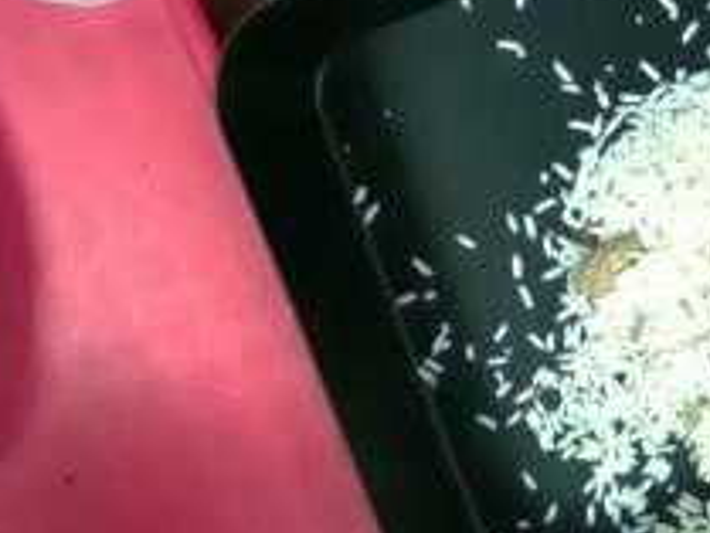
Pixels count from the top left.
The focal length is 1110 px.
the depth at pixel (633,252)?
Answer:
Approximately 0.285 m.
Less than 0.2 m from the camera: is that where pixel (541,25) is? Write 1 for yes and 0 for no.
Answer:
0
What's the camera depth reading for pixel (535,412)?
Answer:
Approximately 0.307 m.
Work out how far pixel (307,45) is from the camera's viewpoint.
Answer:
Approximately 0.296 m.
